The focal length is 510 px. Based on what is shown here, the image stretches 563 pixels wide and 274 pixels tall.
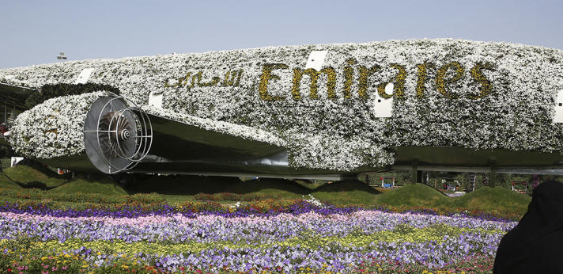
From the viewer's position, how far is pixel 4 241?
7886 millimetres

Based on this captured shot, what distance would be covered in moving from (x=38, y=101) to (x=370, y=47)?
1153 cm

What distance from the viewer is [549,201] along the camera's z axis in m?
3.22

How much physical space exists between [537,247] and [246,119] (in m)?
15.0

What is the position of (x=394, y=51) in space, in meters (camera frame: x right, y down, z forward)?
(3.72, -2.81, 16.87)

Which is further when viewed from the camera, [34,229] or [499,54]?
[499,54]

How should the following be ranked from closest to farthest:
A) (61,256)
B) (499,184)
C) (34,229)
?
(61,256) → (34,229) → (499,184)

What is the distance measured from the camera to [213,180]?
19.9 metres

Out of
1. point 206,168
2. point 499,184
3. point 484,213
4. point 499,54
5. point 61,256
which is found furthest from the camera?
point 499,184

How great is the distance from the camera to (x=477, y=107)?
15326mm

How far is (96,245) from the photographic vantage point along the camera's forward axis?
7.82 m

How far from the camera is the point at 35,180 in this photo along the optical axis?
20743 mm

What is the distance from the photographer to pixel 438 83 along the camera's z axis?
51.6 ft

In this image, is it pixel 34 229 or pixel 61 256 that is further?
pixel 34 229

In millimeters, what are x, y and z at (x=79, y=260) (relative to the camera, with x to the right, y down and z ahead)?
(-2444, 1487, 6254)

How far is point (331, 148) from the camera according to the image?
55.1 feet

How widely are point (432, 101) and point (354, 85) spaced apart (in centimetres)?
253

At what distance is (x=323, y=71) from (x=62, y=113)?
8.28m

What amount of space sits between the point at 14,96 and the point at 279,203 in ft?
39.8

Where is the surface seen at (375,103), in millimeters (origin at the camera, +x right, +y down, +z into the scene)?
(3036, -1081, 16444)

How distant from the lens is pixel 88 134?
15.1 metres

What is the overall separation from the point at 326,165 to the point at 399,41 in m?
5.12

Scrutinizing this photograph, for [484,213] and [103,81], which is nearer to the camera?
[484,213]
